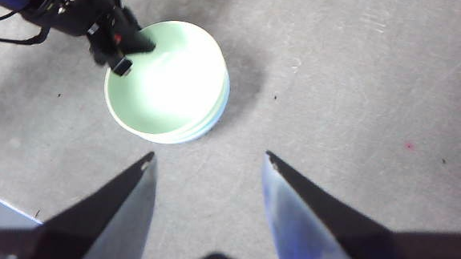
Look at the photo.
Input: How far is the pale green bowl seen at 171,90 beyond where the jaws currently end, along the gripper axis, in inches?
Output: I'd say 11.7 in.
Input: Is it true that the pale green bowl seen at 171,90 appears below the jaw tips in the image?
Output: No.
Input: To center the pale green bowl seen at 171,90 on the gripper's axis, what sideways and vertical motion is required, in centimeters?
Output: The in-plane displacement from the gripper axis to the pale green bowl seen at 171,90 amounts to 4.8 cm left and 8.7 cm down.
